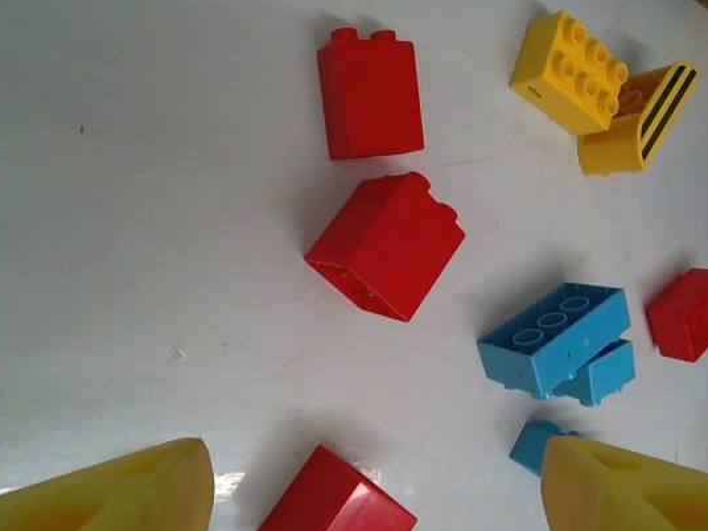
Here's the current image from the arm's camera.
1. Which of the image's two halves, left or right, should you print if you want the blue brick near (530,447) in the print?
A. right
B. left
A. right
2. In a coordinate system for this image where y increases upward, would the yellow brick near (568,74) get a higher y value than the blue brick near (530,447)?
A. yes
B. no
A. yes
